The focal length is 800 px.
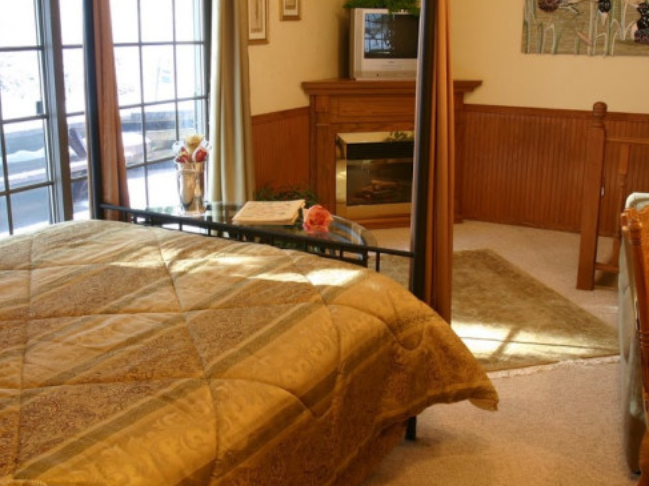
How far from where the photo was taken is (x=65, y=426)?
1776mm

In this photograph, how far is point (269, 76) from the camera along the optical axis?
564cm

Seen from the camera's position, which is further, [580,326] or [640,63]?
[640,63]

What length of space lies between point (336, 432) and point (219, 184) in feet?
9.36

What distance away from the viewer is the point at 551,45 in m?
6.11

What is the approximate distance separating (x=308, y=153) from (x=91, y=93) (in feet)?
8.24

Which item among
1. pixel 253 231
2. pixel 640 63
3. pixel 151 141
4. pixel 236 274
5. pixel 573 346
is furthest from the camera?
pixel 640 63

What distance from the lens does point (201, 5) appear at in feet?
16.7

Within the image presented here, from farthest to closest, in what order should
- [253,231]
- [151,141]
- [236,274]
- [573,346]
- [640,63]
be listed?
[640,63], [151,141], [573,346], [253,231], [236,274]

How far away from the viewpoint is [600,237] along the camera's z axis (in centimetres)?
615

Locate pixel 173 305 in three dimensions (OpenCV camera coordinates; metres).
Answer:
(-0.46, 0.19, 2.48)

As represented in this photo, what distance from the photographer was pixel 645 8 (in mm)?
5745

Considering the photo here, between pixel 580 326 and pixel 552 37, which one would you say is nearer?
pixel 580 326

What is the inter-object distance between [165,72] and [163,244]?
2.10m

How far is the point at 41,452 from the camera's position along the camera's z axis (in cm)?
169

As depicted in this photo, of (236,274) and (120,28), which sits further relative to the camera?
(120,28)

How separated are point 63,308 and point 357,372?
2.99ft

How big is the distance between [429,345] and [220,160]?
2.53m

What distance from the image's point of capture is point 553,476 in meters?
2.93

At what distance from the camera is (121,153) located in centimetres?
414

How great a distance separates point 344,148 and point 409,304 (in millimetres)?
3638

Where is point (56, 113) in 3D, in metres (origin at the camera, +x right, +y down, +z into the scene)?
(-1.36, -0.66, 4.08)

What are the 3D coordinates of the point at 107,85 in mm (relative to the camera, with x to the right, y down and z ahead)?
(-1083, -784, 3994)
